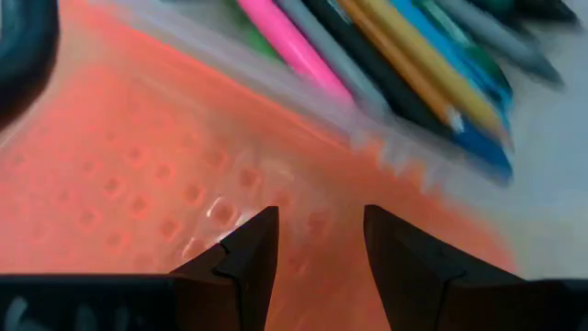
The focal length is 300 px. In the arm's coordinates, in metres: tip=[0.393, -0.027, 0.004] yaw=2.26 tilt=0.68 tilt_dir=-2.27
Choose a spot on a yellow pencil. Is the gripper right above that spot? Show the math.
Yellow pencil: pixel (402, 35)
Spot straight below the gripper: (325, 224)
Gap right in the image ≈ 0.034 m
Gap up in the image ≈ 0.070 m
Image right, in the arm's axes = (cos(yaw), sin(yaw)) = (cos(2.26), sin(2.26)) = (-0.636, 0.772)
Image up, in the arm's axes = (-sin(yaw), cos(yaw)) = (-0.772, -0.636)
Move = gap right × image right + gap up × image up = 0.034 × (-0.636, 0.772) + 0.070 × (-0.772, -0.636) = (-0.076, -0.018) m
New position = tip + move = (0.393, -0.027) + (-0.076, -0.018) = (0.317, -0.045) m
Length of the move = √((-0.076)² + (-0.018)²) = 0.078 m
Lined up (within 0.02 m)? 0.078 ≥ 0.02, so no
